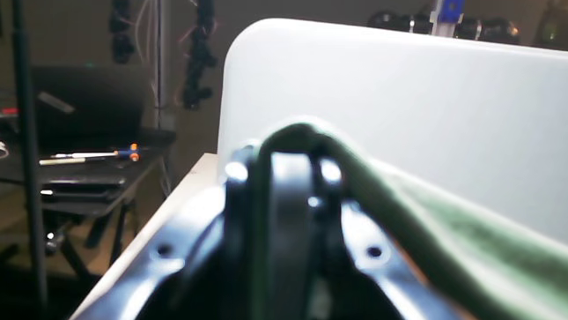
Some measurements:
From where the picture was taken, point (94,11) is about 2.83m away.
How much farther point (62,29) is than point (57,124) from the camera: 1.66m.
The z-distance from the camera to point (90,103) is 1.25m.
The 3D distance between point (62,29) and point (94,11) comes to 0.24m.
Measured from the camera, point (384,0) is 2.73m away.
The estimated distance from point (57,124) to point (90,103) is 0.10m.
